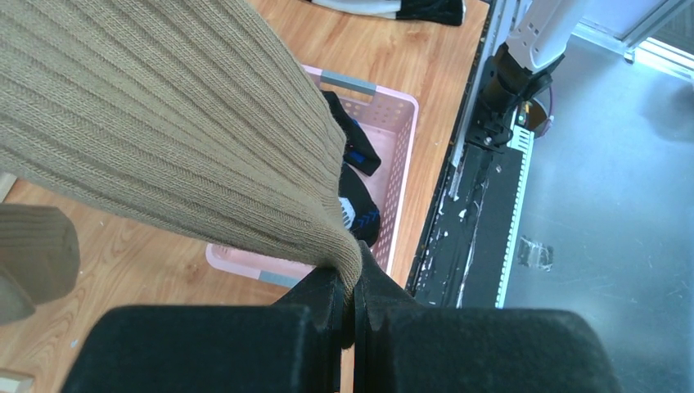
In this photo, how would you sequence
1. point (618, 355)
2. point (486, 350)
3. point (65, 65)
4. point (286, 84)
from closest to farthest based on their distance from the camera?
point (486, 350), point (65, 65), point (286, 84), point (618, 355)

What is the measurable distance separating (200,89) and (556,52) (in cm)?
50.0

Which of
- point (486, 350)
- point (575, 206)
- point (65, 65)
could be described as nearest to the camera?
point (486, 350)

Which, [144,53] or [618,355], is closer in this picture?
[144,53]

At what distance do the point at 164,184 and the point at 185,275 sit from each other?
1.368 feet

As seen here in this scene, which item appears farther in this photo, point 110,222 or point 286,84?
point 110,222

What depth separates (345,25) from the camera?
641 mm

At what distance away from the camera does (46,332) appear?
0.41m

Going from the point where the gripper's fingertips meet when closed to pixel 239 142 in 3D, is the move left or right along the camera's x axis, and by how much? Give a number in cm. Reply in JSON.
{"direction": "left", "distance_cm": 3.4}

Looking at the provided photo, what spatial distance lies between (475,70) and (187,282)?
597 millimetres

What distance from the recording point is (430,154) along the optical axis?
1.892ft

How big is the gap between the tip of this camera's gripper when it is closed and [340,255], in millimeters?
45

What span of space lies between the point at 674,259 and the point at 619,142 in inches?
8.69

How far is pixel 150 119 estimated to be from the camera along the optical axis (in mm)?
88

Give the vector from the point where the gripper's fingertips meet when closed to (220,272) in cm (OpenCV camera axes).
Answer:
(-17.4, 7.6, 31.4)

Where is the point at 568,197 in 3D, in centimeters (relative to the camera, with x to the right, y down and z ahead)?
(36.1, -0.4, 58.9)

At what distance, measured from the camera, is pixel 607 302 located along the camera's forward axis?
0.54 m

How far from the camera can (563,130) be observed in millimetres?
639

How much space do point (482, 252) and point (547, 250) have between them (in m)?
0.11

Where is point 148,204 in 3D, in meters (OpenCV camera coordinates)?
(-0.052, 0.001, 0.088)

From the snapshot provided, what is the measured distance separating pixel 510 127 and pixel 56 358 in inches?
28.30

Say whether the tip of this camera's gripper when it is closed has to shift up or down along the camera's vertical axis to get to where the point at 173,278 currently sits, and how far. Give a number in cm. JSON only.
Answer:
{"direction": "down", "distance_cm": 8.2}

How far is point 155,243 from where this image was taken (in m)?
0.46

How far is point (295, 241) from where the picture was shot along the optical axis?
10.2 cm

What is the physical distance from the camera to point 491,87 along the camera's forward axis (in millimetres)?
583

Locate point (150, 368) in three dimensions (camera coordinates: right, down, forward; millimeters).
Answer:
(-18, 15, 31)

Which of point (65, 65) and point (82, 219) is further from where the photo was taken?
point (82, 219)
